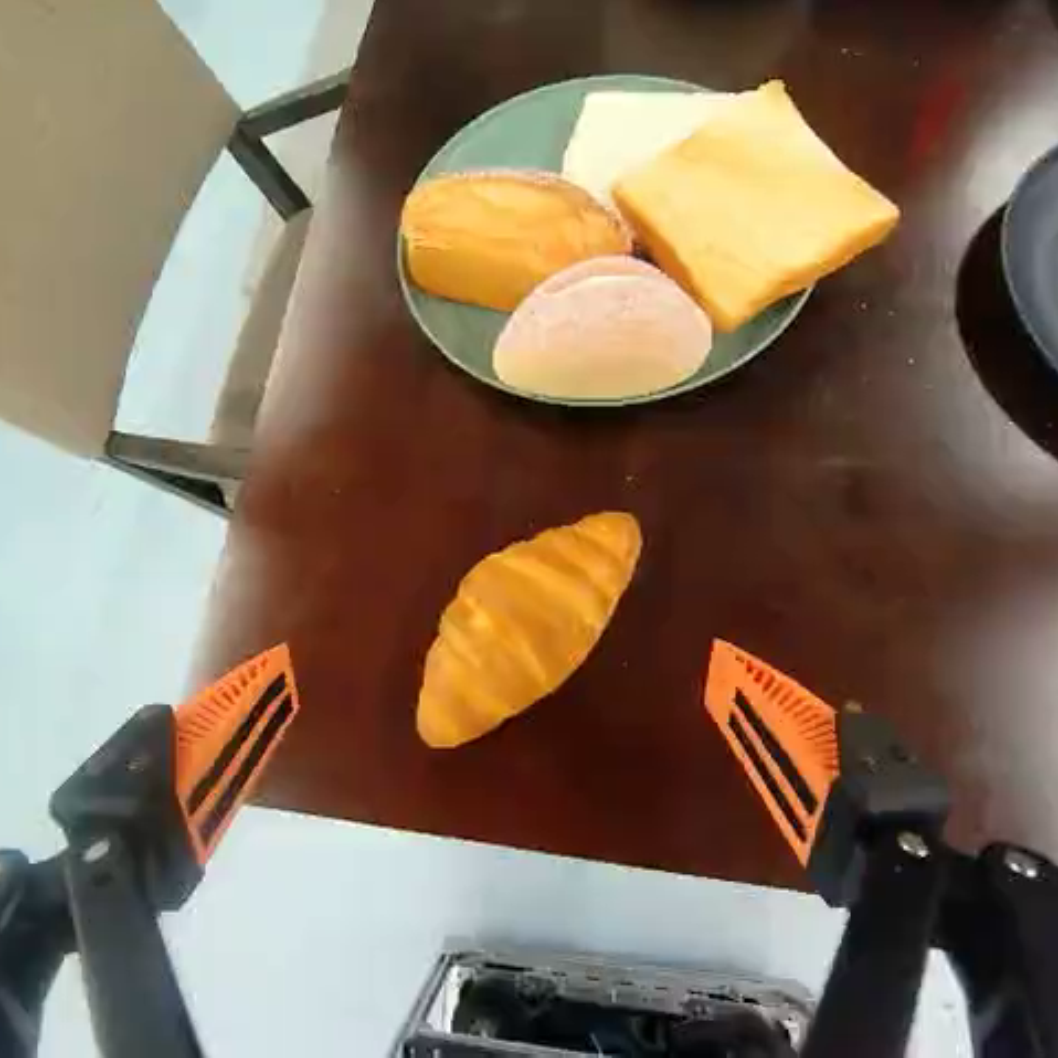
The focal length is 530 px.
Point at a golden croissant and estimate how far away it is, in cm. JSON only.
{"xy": [526, 617], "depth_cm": 23.2}
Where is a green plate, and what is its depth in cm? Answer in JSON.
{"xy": [526, 131], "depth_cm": 35.7}
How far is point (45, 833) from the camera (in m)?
1.01
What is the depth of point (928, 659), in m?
0.24
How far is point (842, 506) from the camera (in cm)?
27.0
